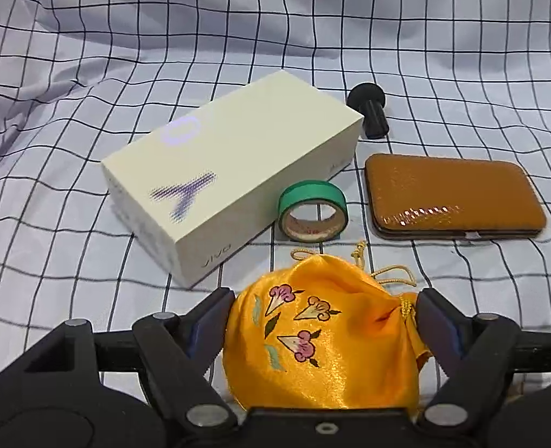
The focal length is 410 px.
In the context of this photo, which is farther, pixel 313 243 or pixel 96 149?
pixel 96 149

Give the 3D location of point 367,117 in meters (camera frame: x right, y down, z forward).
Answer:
(0.084, -0.098, 0.357)

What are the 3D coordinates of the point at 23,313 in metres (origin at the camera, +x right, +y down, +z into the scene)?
(-0.180, 0.064, 0.242)

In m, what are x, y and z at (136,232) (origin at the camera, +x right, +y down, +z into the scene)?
(-0.098, 0.006, 0.272)

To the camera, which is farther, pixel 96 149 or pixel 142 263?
pixel 96 149

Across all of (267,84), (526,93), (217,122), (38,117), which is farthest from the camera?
(526,93)

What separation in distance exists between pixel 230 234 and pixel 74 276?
0.12 m

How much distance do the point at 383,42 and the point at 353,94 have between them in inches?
5.13

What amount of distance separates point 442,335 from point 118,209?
0.788 feet

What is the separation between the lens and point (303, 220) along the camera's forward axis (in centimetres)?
29.1

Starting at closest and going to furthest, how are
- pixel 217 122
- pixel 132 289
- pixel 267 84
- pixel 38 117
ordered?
pixel 132 289 → pixel 217 122 → pixel 267 84 → pixel 38 117

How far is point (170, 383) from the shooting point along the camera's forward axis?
7.2cm

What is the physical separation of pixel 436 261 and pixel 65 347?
0.25 metres

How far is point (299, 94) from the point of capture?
12.39 inches

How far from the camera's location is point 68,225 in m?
0.29

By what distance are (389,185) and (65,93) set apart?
35.3cm

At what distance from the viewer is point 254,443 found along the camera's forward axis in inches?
2.22

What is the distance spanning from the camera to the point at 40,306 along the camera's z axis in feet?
0.81

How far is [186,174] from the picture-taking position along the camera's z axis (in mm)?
250

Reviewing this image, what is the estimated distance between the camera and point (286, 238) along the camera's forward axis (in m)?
0.29

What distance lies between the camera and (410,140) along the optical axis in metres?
0.37

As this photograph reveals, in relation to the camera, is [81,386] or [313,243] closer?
[81,386]

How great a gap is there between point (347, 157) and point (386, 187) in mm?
48
